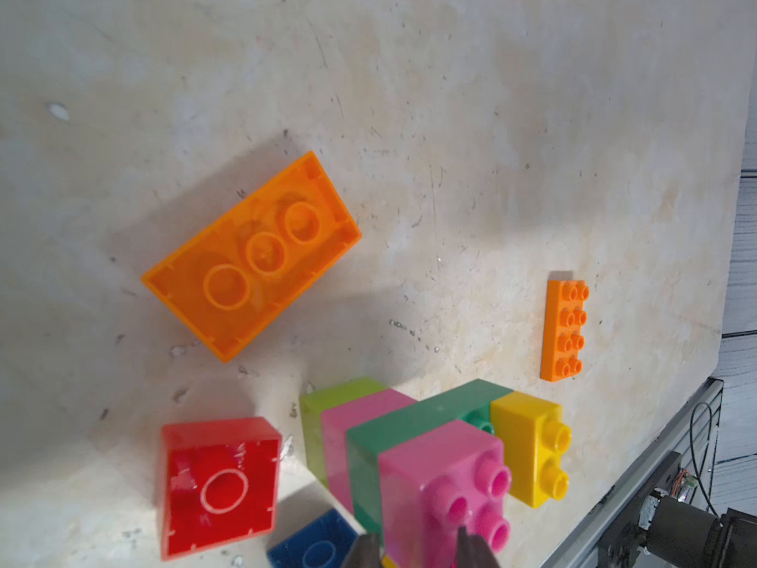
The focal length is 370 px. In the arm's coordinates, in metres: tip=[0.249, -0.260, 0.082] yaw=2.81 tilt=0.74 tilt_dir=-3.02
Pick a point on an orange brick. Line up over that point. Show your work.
Orange brick: at (243, 269)
Where the gripper would land: (408, 545)
Error right in the image ≈ -0.019 m
Error up in the image ≈ 0.065 m
Image right, in the arm's axes = (cos(yaw), sin(yaw)) = (cos(2.81), sin(2.81)) = (-0.946, 0.326)
Image up, in the arm's axes = (-sin(yaw), cos(yaw)) = (-0.326, -0.946)
Move = error right × image right + error up × image up = -0.019 × (-0.946, 0.326) + 0.065 × (-0.326, -0.946) = (-0.003, -0.068) m
Goal = tip + move = (0.249, -0.260) + (-0.003, -0.068) = (0.246, -0.328) m
Distance to move = √((-0.003)² + (-0.068)²) = 0.068 m
Lined up before moving (within 0.02 m)? 0.068 ≥ 0.02, so no
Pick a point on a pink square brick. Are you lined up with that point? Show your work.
Pink square brick: at (445, 473)
Where the gripper would land: (408, 545)
Error right in the image ≈ 0.006 m
Error up in the image ≈ 0.019 m
Image right, in the arm's axes = (cos(yaw), sin(yaw)) = (cos(2.81), sin(2.81)) = (-0.946, 0.326)
Image up, in the arm's axes = (-sin(yaw), cos(yaw)) = (-0.326, -0.946)
Move = error right × image right + error up × image up = 0.006 × (-0.946, 0.326) + 0.019 × (-0.326, -0.946) = (-0.012, -0.016) m
Goal = tip + move = (0.249, -0.260) + (-0.012, -0.016) = (0.237, -0.276) m
Distance to move = √((-0.012)² + (-0.016)²) = 0.02000 m
Lined up (within 0.02 m)? 0.02000 ≥ 0.02, so no
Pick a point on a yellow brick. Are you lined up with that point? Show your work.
Yellow brick: at (533, 432)
Where the gripper would land: (408, 545)
Error right in the image ≈ 0.045 m
Error up in the image ≈ 0.019 m
Image right, in the arm's axes = (cos(yaw), sin(yaw)) = (cos(2.81), sin(2.81)) = (-0.946, 0.326)
Image up, in the arm's axes = (-sin(yaw), cos(yaw)) = (-0.326, -0.946)
Move = error right × image right + error up × image up = 0.045 × (-0.946, 0.326) + 0.019 × (-0.326, -0.946) = (-0.049, -0.003) m
Goal = tip + move = (0.249, -0.260) + (-0.049, -0.003) = (0.200, -0.263) m
Distance to move = √((-0.049)² + (-0.003)²) = 0.049 m
Lined up (within 0.02 m)? 0.049 ≥ 0.02, so no
